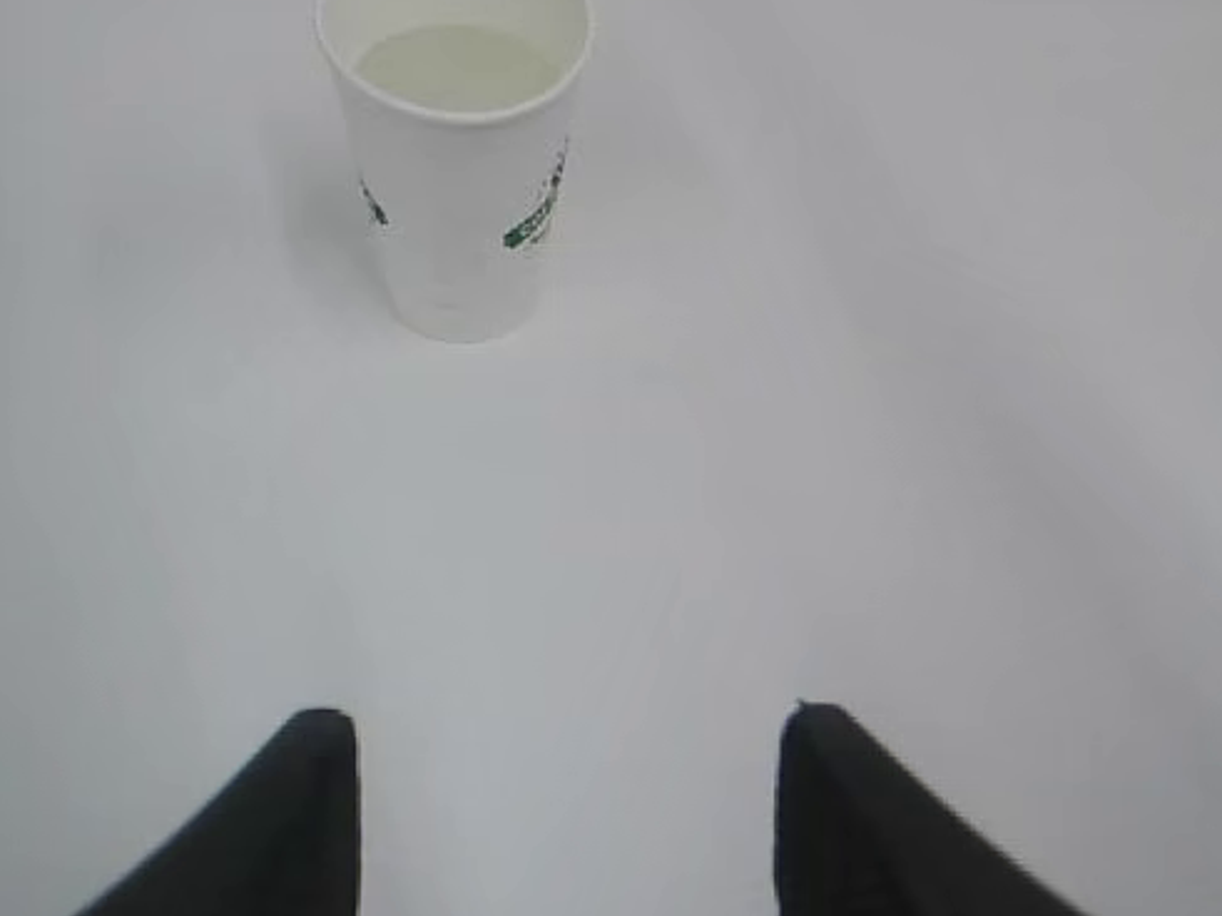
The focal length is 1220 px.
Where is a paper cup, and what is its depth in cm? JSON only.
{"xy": [456, 135], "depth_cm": 30.9}
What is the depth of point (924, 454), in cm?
38.7
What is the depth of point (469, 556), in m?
0.356
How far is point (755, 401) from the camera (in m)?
0.394
